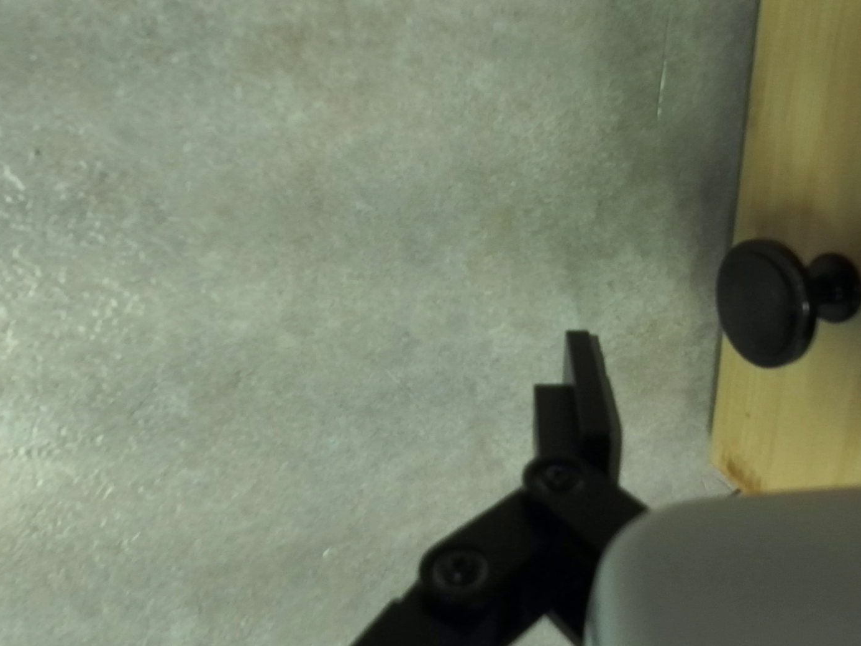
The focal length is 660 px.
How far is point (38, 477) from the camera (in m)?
0.15
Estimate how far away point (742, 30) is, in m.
0.18
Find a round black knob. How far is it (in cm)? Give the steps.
Pixel: (827, 295)
Edges: (773, 367), (796, 255)
Size in the image = sqrt((796 - 773)**2 + (367 - 255)**2) = 114 px
Actual size ~ 2.8 cm
Depth = focal length * actual size / size in the image = 660 * 2.8 / 114 = 16.2 cm
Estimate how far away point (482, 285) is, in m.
0.18
